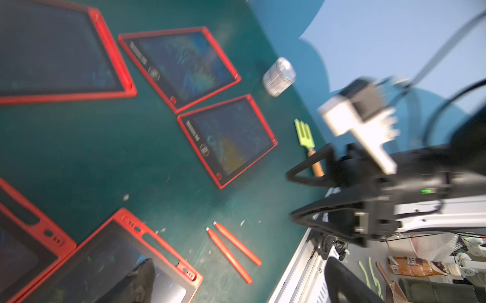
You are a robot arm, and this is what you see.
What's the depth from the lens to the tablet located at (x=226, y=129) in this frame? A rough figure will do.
Somewhere near 35 cm.
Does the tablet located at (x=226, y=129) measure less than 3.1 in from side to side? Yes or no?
no
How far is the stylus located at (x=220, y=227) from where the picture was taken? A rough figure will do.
That's 28 cm.
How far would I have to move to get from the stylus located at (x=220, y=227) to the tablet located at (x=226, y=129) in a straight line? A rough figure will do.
Roughly 18 cm.
